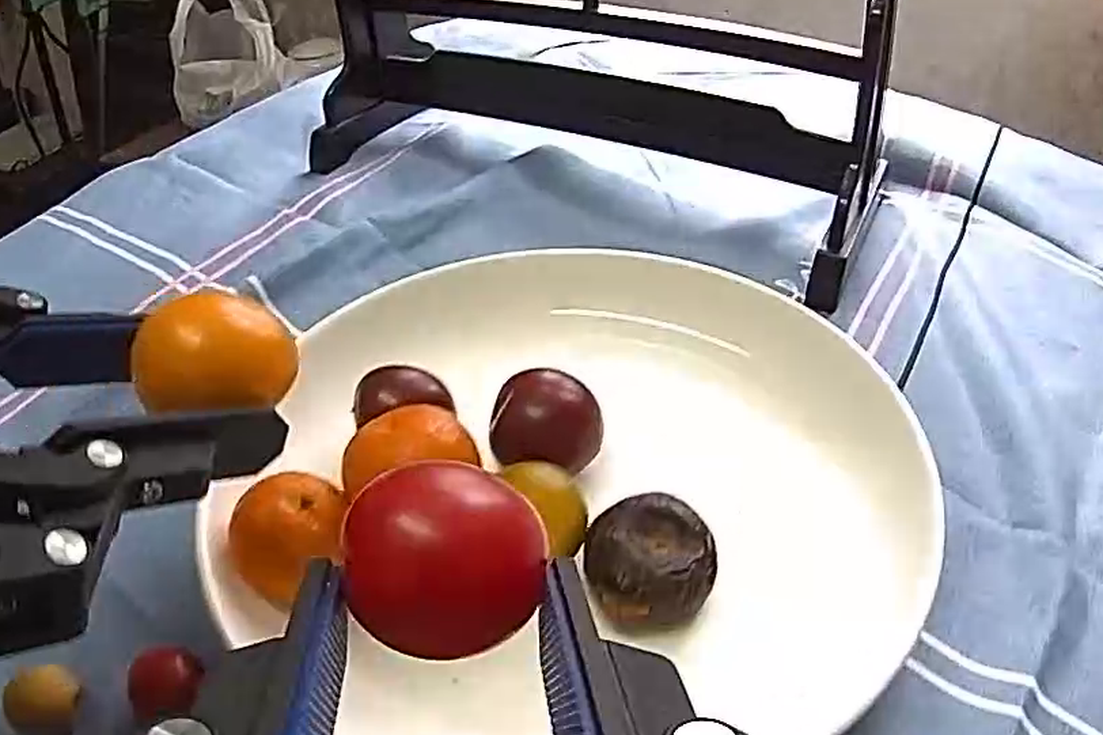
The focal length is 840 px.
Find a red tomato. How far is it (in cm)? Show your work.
Location: (443, 559)
Endpoints: (342, 560), (549, 560)
Apparent span = 549 - 342 = 207 px
True span ≈ 3.0 cm
Distance from the camera = focal length * true span / apparent span = 840 * 3.0 / 207 = 12.2 cm
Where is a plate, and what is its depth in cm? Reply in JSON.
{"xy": [848, 398], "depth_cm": 29.4}
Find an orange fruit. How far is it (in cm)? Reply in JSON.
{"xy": [212, 351], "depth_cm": 18.2}
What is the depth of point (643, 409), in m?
0.330
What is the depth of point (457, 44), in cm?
68.8
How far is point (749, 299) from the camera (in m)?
0.337
